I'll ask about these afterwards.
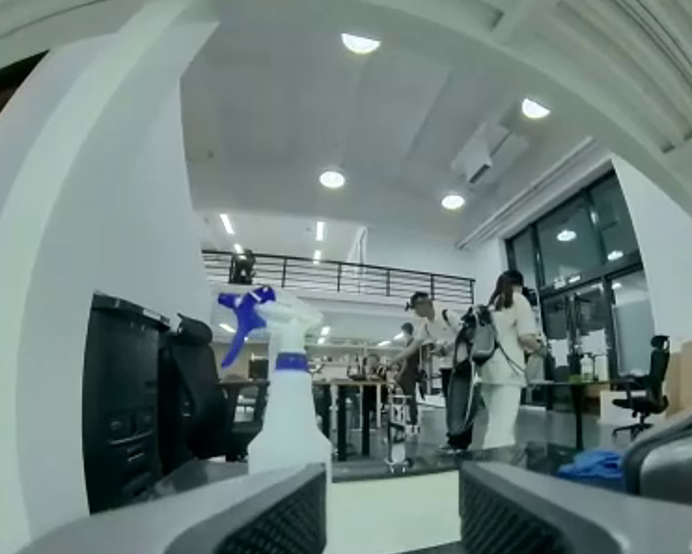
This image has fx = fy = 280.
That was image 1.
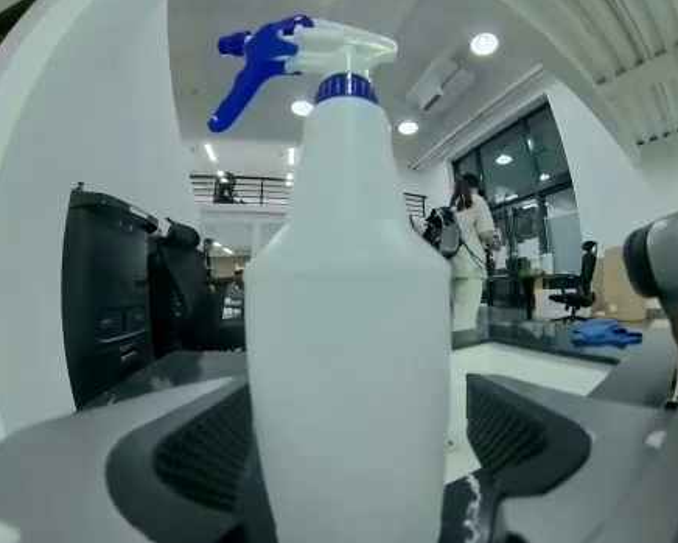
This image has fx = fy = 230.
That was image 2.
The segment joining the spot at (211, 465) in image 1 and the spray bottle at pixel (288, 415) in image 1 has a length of 0.49 meters.
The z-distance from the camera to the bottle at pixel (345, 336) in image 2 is 0.06 meters.
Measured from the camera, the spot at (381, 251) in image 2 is 0.07 meters away.
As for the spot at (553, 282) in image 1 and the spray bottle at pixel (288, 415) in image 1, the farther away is the spot at (553, 282) in image 1.
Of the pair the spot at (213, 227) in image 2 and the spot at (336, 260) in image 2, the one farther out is the spot at (213, 227) in image 2.
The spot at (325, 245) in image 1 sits 7.91 meters from the camera.
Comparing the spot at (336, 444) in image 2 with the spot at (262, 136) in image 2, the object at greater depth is the spot at (262, 136) in image 2.
